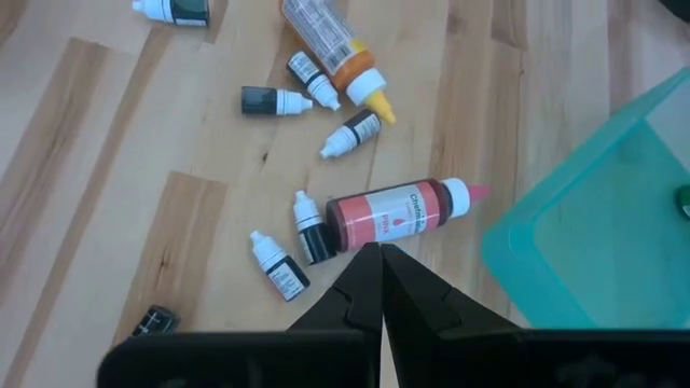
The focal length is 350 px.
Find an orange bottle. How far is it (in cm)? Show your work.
Pixel: (325, 31)
Edges: (325, 70), (362, 43)
Apparent size = sqrt((362 - 325)**2 + (70 - 43)**2) = 46 px
True size ~ 3.2 cm
Distance = focal length * true size / apparent size = 350 * 3.2 / 46 = 24.3 cm
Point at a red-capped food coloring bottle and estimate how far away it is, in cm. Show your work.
Pixel: (384, 215)
Edges: (403, 185), (414, 233)
Apparent size = sqrt((414 - 403)**2 + (233 - 185)**2) = 49 px
True size ~ 3.2 cm
Distance = focal length * true size / apparent size = 350 * 3.2 / 49 = 22.9 cm
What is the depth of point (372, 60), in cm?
24.9
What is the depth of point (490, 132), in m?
0.294
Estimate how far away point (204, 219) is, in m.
0.227
